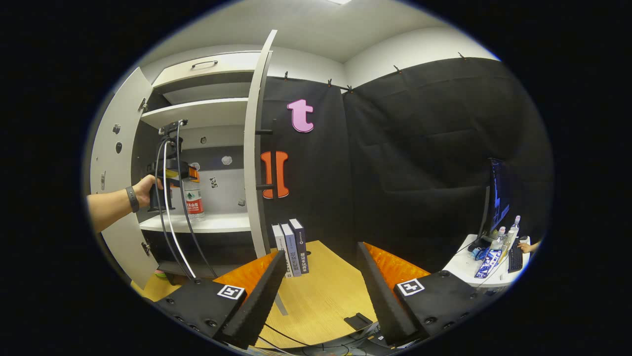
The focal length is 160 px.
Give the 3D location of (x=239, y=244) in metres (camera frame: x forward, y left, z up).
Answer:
(0.686, 0.395, -0.365)

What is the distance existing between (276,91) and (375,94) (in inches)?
27.67

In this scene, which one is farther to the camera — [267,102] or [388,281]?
[267,102]

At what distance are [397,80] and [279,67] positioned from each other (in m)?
1.420

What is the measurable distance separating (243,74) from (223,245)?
0.888 meters

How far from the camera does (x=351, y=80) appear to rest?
5.654ft

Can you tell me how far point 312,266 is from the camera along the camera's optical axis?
812mm

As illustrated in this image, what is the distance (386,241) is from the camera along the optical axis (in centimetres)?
94.0

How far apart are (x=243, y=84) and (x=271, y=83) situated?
52.1 cm

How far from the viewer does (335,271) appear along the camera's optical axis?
0.754 meters

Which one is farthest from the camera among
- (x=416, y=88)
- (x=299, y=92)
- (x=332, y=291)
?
(x=299, y=92)

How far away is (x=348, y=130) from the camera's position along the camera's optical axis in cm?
113.6

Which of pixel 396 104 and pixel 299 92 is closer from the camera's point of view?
pixel 396 104

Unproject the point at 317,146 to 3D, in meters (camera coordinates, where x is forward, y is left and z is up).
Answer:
(1.022, -0.005, 0.264)

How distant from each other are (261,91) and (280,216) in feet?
2.600

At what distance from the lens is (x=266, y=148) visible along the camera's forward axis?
889 millimetres

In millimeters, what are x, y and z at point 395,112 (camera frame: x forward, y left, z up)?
(830, -502, 497)

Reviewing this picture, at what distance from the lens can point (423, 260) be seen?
70.5 cm

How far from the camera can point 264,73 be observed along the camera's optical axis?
0.414 m

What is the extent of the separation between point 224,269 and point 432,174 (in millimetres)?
1145

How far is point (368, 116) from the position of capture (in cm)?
101.4

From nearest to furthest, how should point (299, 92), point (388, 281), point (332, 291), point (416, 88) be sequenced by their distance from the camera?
point (388, 281), point (332, 291), point (416, 88), point (299, 92)
